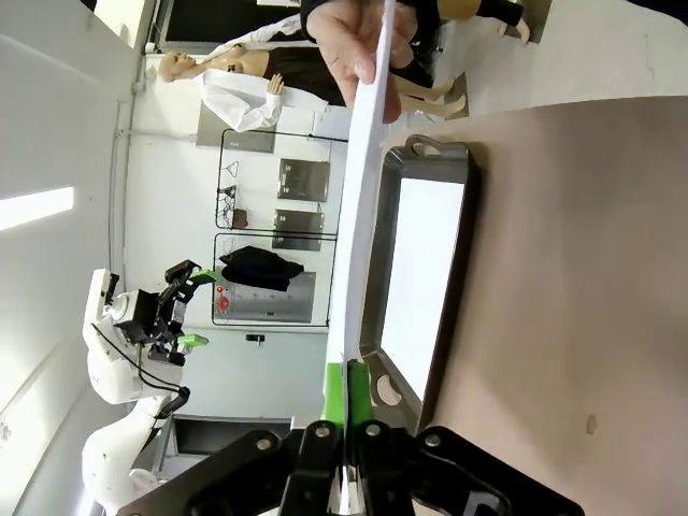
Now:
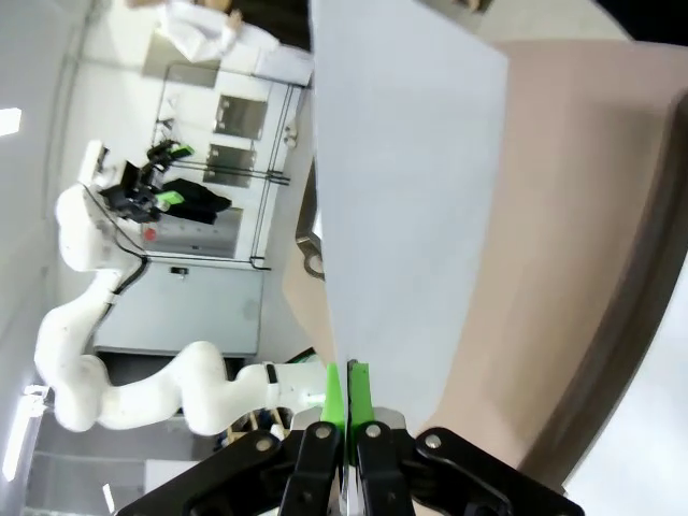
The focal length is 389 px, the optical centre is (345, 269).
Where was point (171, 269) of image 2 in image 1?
[247, 336]
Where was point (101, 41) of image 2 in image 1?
[150, 111]
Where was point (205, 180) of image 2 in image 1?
[275, 246]
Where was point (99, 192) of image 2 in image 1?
[115, 325]
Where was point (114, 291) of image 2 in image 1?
[156, 416]
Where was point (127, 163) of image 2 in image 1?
[140, 293]
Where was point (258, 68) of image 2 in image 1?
[315, 128]
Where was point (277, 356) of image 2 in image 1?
hidden
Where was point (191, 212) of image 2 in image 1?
[263, 280]
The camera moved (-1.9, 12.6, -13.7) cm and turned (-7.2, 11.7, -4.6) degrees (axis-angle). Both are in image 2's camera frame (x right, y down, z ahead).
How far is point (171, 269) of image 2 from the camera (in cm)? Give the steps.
Match in image 1: (247, 336)
Lens distortion: too large to triangulate
Estimated depth ≈ 437.5 cm
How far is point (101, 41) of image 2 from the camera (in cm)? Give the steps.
Match in image 1: (150, 111)
Lens distortion: too large to triangulate
Estimated depth ≈ 299.5 cm
